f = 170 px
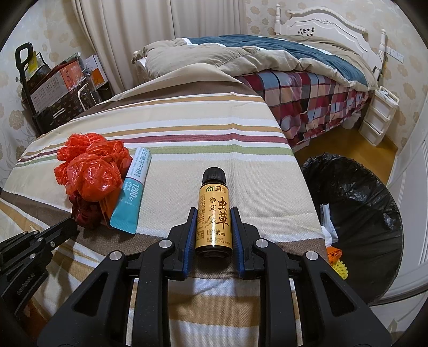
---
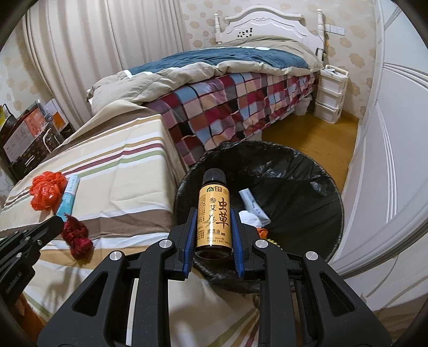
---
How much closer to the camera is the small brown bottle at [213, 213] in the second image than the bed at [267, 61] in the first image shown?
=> 0.271 m
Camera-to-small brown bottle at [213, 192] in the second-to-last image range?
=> approximately 0.116 m
